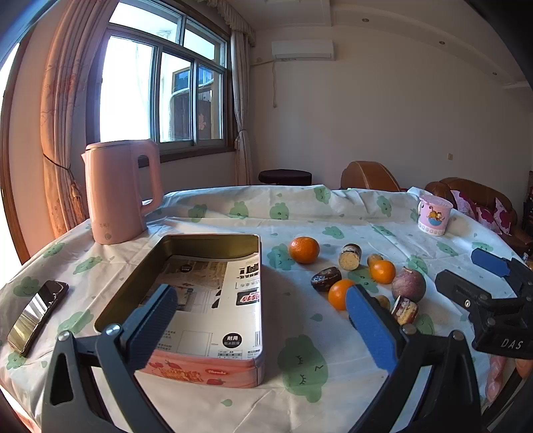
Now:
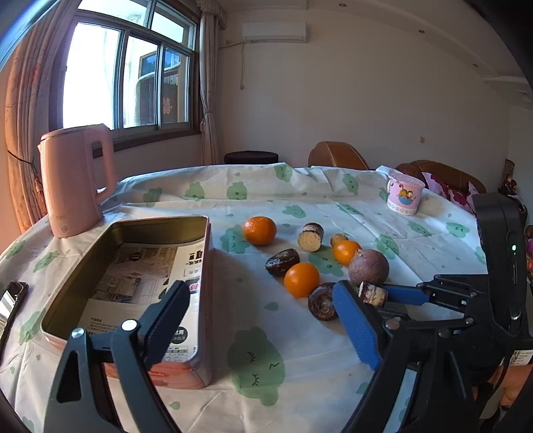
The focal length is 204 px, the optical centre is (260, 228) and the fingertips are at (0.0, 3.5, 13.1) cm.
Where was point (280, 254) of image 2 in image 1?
[324, 271]
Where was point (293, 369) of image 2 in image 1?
[335, 371]
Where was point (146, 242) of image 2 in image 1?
[195, 255]
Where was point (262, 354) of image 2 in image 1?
[308, 358]
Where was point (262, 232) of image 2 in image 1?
[307, 251]
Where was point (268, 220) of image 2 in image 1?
[312, 240]
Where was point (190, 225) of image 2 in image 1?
[239, 243]
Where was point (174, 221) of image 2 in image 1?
[224, 238]
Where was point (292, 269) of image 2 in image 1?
[335, 285]
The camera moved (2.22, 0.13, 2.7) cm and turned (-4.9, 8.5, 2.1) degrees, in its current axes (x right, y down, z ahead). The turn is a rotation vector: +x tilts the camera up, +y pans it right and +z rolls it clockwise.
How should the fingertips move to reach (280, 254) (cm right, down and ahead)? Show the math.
Match in image 1: (324, 271)
Lens distortion: too large to triangulate
Depth by eye ≈ 23.2 cm
Right of the camera = (x − centre x) × depth / focal length = (280 − 260) × 23.2 / 204 = 2.3 cm
Down from the camera = (y − centre y) × depth / focal length = (254 − 228) × 23.2 / 204 = 3.0 cm
From the fingertips = (right, down, depth) − fingertips = (2.3, 3.0, 23.2) − (0.0, 3.5, 13.1) = (2.3, -0.5, 10.1) cm
If I closed now, would that point be between the fingertips? no
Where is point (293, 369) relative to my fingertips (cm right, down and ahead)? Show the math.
Match in image 1: (335, 371)
Lens distortion: too large to triangulate
Depth by eye ≈ 12.8 cm
Right of the camera ≈ 2.5 cm
Down from the camera ≈ 10.9 cm
From the fingertips = (right, down, depth) − fingertips = (2.5, 10.9, 12.8) − (0.0, 3.5, 13.1) = (2.5, 7.4, -0.3) cm
If I closed now, would that point be between the fingertips? no
